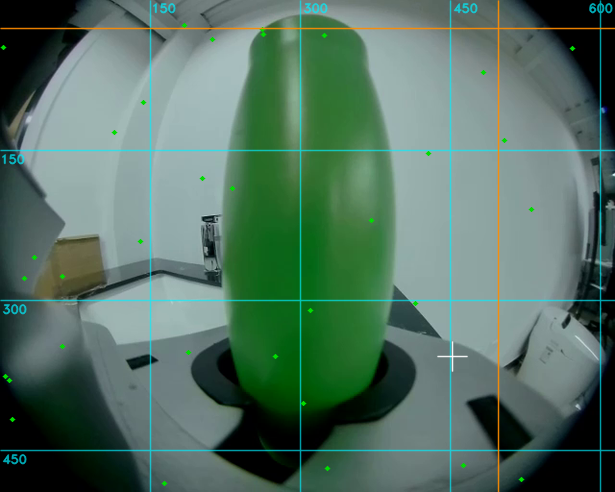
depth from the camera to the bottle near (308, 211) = 0.039 meters
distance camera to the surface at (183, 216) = 0.463 meters
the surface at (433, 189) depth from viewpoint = 0.304 meters
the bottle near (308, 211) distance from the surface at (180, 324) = 0.285 meters
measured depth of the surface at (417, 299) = 0.344 meters
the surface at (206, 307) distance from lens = 0.236 meters
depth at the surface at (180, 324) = 0.175 meters
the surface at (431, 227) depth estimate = 0.317 meters
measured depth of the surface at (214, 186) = 0.423 meters
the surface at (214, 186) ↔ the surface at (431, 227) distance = 0.670 meters
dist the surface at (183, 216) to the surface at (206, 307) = 0.433 meters
